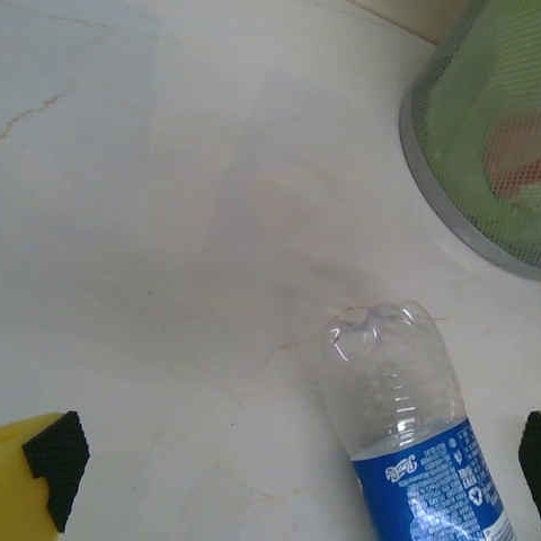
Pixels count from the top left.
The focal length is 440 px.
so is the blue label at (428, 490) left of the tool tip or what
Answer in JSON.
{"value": false}
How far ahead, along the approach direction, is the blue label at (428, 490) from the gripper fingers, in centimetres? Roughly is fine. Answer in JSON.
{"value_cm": 6}
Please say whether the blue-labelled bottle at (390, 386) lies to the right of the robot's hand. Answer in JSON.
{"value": true}
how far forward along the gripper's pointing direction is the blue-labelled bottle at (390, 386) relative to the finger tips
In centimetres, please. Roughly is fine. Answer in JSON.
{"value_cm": 8}
